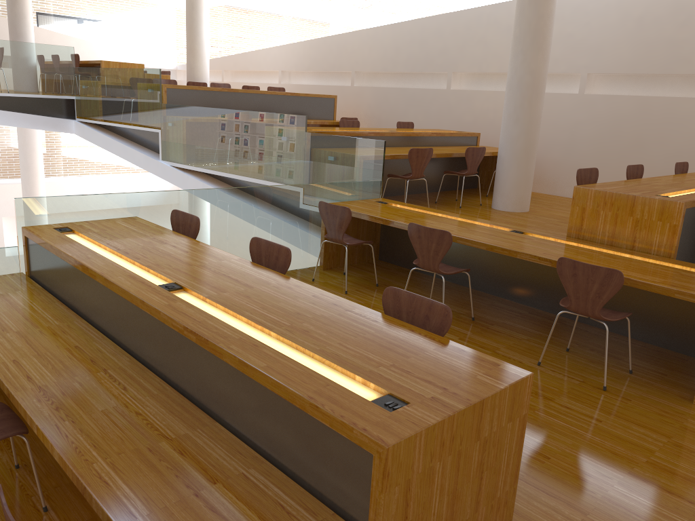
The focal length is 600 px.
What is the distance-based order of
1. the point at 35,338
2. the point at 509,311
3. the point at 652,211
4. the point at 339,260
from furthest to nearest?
1. the point at 339,260
2. the point at 509,311
3. the point at 652,211
4. the point at 35,338

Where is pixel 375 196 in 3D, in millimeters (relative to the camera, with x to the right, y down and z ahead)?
(271, -617, 5789)

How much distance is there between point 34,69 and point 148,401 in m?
8.75

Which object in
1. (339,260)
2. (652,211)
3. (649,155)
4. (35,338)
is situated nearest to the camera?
(35,338)

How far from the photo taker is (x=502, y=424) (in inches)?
80.4

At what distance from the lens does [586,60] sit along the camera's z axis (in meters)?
7.86

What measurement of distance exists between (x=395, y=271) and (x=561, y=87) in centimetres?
456

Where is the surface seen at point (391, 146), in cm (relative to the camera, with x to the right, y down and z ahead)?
(55, -140, 738)

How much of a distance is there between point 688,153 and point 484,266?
3818 mm

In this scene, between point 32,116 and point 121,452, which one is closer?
point 121,452

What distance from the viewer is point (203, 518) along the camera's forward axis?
176cm

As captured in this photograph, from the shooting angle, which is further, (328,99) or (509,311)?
(328,99)

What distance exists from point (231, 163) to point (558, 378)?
16.5 ft

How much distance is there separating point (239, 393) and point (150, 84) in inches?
281

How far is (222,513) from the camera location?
5.86 feet

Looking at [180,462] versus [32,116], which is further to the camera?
[32,116]

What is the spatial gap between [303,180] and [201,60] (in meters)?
6.15

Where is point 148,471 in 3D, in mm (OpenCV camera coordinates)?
(-647, 687, 1961)

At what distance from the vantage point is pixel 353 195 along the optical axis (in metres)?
5.61

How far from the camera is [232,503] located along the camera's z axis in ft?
6.01

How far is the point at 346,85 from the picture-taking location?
37.5 feet

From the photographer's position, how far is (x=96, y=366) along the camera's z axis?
8.76 ft

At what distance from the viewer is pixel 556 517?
230 cm
